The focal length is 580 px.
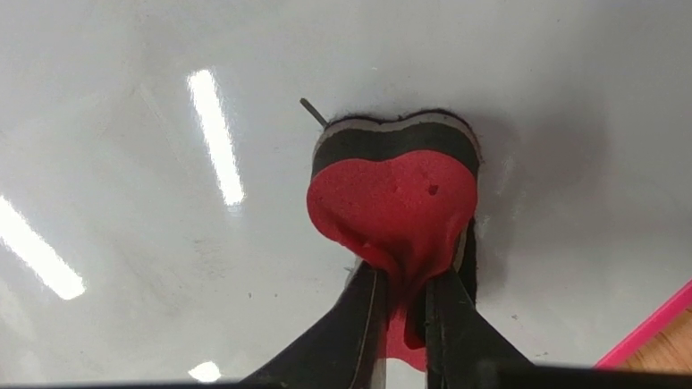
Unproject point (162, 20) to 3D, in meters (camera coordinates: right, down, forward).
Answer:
(-0.041, -0.040, 0.135)

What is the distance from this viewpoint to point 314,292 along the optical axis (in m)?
0.190

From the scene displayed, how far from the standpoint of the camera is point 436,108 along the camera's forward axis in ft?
0.447

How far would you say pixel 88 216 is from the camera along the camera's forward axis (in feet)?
0.605

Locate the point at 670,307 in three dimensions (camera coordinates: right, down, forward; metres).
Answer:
(0.096, 0.033, 0.161)

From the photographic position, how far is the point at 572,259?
0.158 m

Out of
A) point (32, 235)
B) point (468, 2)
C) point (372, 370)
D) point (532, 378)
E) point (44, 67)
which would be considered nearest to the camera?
point (532, 378)

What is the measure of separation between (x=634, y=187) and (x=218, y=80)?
106mm

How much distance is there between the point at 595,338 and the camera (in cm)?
17.7

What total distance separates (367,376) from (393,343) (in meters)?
0.063

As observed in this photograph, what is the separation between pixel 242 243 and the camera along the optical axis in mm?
181

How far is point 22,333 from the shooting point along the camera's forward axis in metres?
0.236

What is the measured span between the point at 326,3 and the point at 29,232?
130 mm

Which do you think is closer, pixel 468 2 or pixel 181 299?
pixel 468 2

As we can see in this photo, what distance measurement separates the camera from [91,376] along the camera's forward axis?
0.248 metres

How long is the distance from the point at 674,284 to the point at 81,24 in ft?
0.553

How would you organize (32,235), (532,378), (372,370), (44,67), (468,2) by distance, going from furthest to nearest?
(32,235)
(44,67)
(468,2)
(372,370)
(532,378)

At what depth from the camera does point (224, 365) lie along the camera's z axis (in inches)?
8.96

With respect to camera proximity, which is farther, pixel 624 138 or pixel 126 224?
pixel 126 224

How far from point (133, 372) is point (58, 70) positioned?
138mm

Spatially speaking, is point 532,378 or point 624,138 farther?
point 624,138

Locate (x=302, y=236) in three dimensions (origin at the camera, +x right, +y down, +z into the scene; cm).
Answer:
(-1.2, 1.2, 17.4)

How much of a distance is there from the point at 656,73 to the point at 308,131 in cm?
8.3
